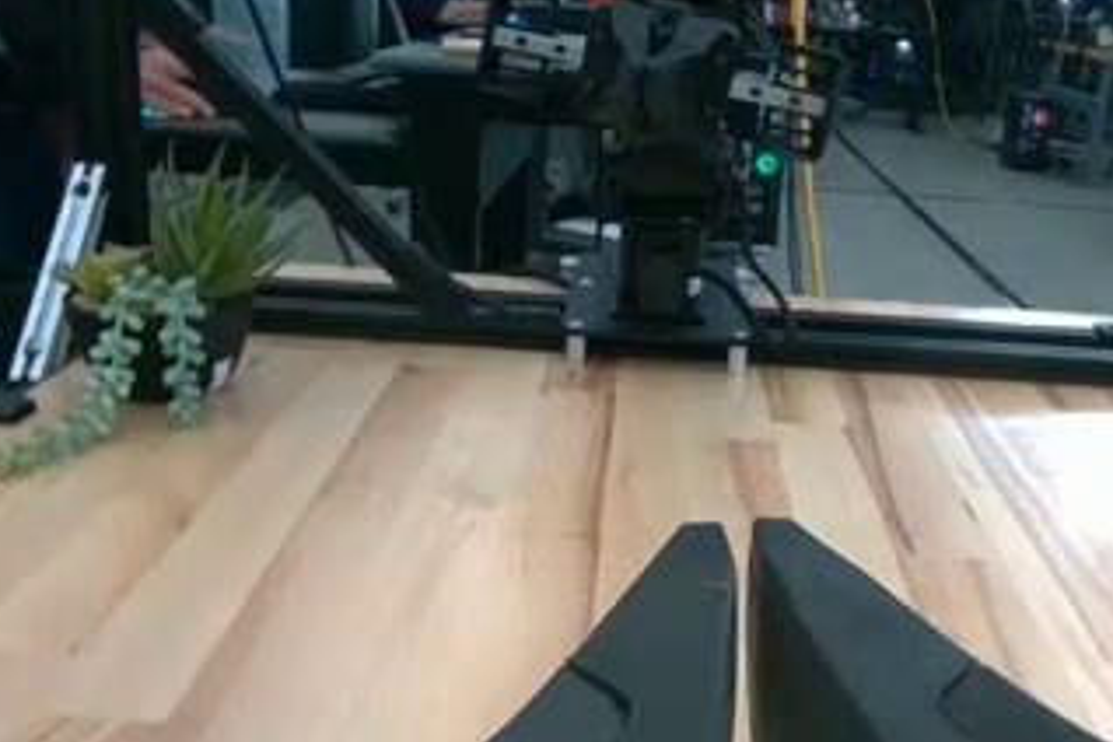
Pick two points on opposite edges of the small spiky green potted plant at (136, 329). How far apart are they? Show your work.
True size ≈ 9.1 cm
Opposite edges: (72, 299), (230, 374)
Size in pixels = sqrt((230 - 72)^2 + (374 - 299)^2) = 175 px
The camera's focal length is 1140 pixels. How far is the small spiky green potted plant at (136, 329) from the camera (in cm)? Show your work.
Distance = focal length * true size / size in pixels = 1140 * 9.1 / 175 = 59.3 cm
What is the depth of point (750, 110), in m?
0.586
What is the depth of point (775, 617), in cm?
8.7
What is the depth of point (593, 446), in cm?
62.0
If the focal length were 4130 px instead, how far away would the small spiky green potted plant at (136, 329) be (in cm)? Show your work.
Distance = focal length * true size / size in pixels = 4130 * 9.1 / 175 = 214.8 cm
